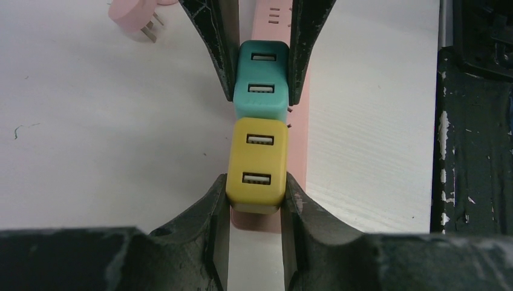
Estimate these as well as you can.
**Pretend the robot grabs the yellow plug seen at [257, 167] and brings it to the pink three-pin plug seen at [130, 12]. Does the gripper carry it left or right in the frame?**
left

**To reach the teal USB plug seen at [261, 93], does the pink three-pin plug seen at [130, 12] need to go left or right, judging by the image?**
right

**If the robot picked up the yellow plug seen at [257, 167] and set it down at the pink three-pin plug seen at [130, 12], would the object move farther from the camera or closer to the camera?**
farther

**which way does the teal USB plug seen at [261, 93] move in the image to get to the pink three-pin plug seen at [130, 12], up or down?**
up

